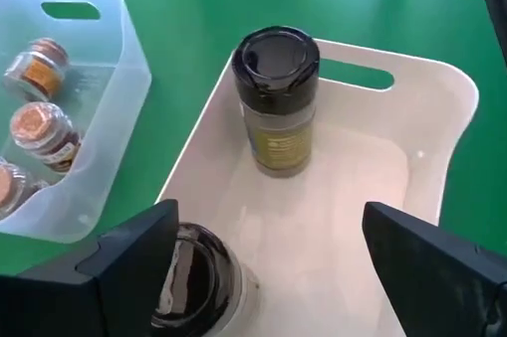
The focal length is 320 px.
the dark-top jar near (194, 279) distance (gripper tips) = 35 millimetres.
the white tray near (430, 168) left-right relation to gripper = Right.
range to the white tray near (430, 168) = 199 millimetres.
